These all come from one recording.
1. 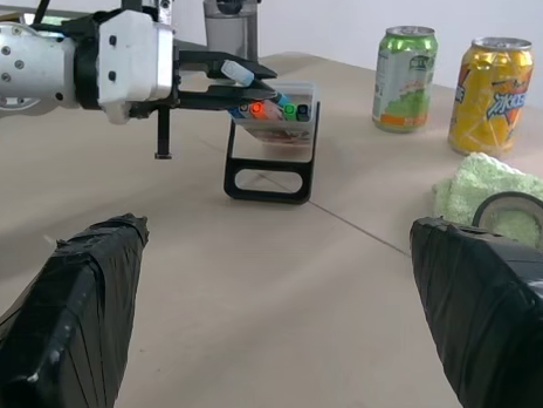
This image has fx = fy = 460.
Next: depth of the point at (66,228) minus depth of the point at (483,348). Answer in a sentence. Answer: It's 29.7 centimetres deeper.
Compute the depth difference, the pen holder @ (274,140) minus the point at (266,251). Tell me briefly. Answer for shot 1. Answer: About 8.6 centimetres further away.
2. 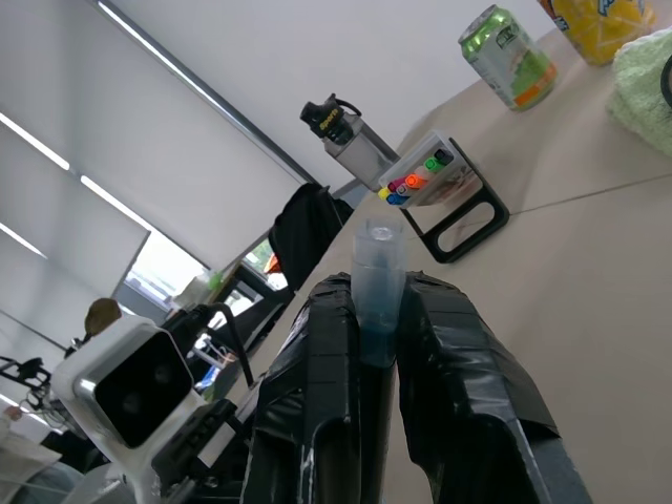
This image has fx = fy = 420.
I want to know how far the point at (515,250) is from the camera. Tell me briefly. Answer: Around 31.8 centimetres.
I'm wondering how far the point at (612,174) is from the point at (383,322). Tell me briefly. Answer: Looks like 28.2 centimetres.
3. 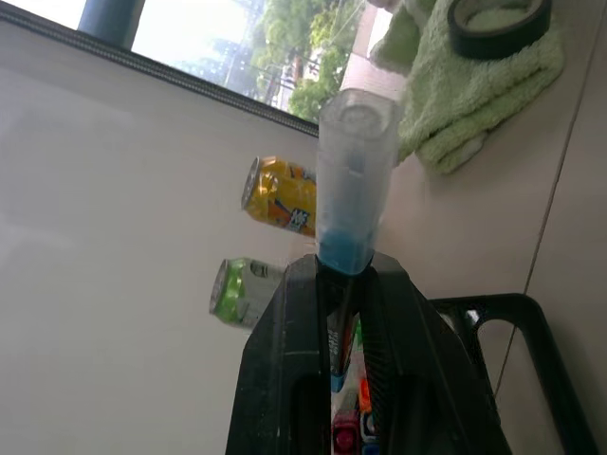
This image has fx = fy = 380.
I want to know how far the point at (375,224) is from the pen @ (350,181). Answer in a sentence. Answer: I get 1.2 centimetres.
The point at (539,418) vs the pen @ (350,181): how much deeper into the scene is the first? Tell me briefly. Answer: Around 5.8 centimetres, I think.
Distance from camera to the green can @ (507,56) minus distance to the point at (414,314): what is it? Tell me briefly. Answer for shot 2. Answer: About 35.8 centimetres.
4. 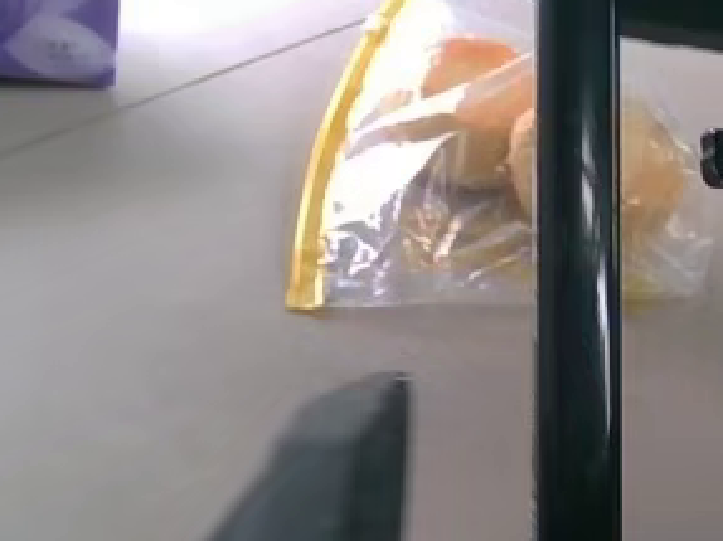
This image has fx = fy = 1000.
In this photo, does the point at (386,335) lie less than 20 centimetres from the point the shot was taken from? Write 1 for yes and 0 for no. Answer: 0
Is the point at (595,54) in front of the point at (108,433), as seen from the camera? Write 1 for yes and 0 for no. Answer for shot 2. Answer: 0
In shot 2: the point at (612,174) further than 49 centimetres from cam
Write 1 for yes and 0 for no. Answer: 0
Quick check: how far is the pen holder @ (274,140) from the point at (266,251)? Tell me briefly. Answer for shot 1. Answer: Just about 12.8 centimetres.
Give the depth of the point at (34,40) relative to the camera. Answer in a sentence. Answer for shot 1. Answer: The camera is 28.0 centimetres from the point at (34,40).
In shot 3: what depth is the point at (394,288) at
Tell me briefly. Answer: Somewhere near 7.4 centimetres.
